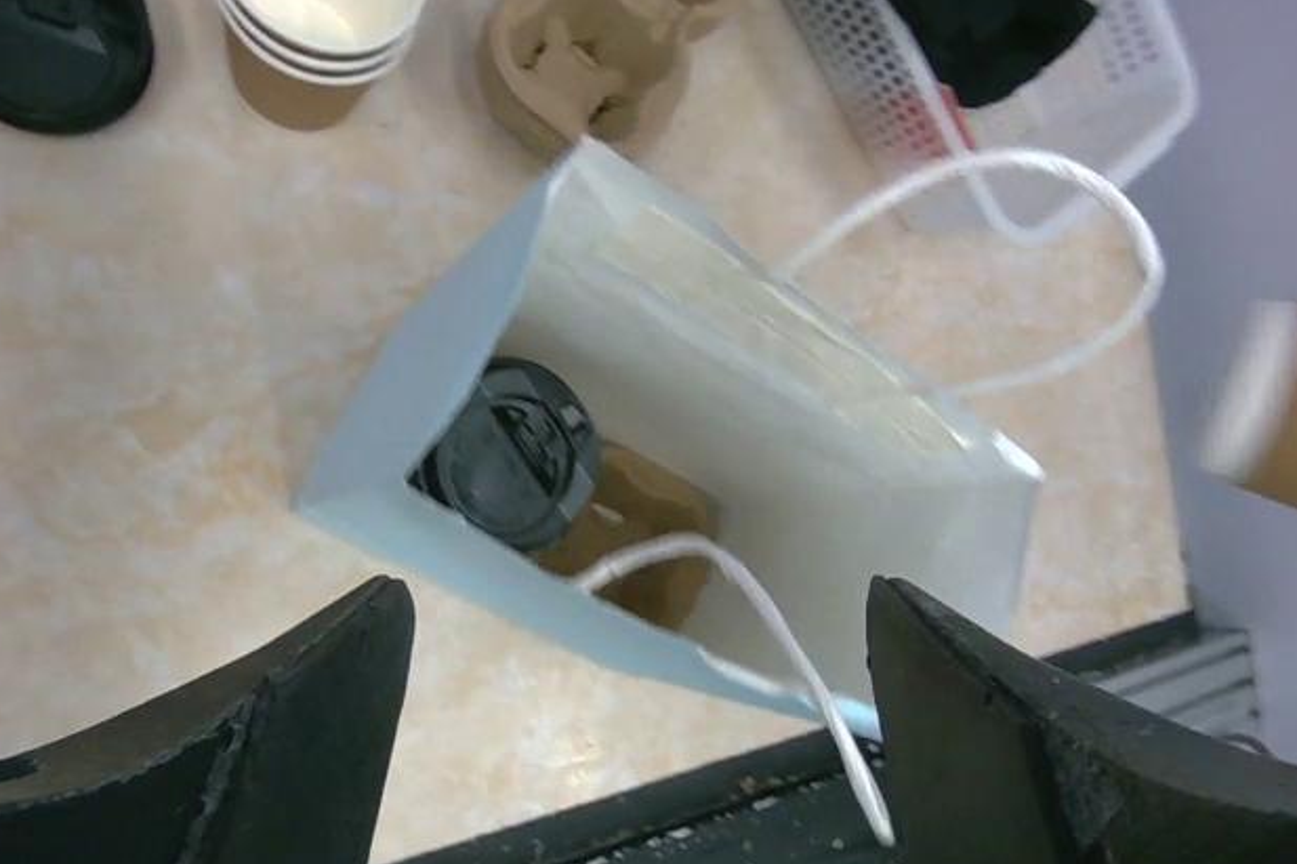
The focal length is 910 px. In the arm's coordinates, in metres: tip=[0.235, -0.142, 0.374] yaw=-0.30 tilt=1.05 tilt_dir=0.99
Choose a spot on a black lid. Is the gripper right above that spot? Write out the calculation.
Black lid: pixel (36, 43)
Going straight down, the gripper lands at: (328, 593)
Offset right in the image ~ -0.145 m
Offset up in the image ~ 0.251 m
Image right, in the arm's axes = (cos(yaw), sin(yaw)) = (cos(-0.30), sin(-0.30)) = (0.955, -0.296)
Image up, in the arm's axes = (-sin(yaw), cos(yaw)) = (0.296, 0.955)
Move = offset right * image right + offset up * image up = -0.145 * (0.955, -0.296) + 0.251 * (0.296, 0.955) = (-0.064, 0.283) m
New position = tip + move = (0.235, -0.142) + (-0.064, 0.283) = (0.171, 0.141) m
Length of the move = sqrt((-0.064)**2 + 0.283**2) = 0.290 m
Lined up (within 0.02 m)? 0.290 >= 0.02, so no
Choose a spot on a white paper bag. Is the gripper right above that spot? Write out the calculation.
White paper bag: pixel (867, 484)
Going straight down, the gripper lands at: (328, 593)
Offset right in the image ~ 0.205 m
Offset up in the image ~ 0.051 m
Image right, in the arm's axes = (cos(yaw), sin(yaw)) = (cos(-0.30), sin(-0.30)) = (0.955, -0.296)
Image up, in the arm's axes = (-sin(yaw), cos(yaw)) = (0.296, 0.955)
Move = offset right * image right + offset up * image up = 0.205 * (0.955, -0.296) + 0.051 * (0.296, 0.955) = (0.211, -0.012) m
New position = tip + move = (0.235, -0.142) + (0.211, -0.012) = (0.446, -0.154) m
Length of the move = sqrt(0.211**2 + (-0.012)**2) = 0.211 m
Lined up (within 0.02 m)? 0.211 >= 0.02, so no
